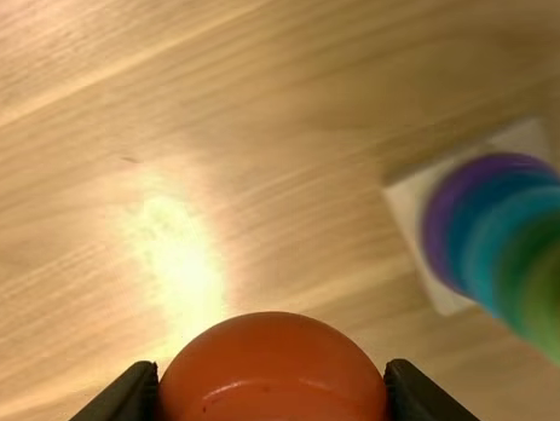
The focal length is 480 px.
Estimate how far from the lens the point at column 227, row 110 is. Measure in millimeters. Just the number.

253

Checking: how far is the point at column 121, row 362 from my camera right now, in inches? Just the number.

11.5

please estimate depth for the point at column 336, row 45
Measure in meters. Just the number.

0.246

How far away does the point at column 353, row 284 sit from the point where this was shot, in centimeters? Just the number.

28.3

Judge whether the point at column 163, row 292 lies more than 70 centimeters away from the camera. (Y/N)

N

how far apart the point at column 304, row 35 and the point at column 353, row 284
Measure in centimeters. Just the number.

14.3

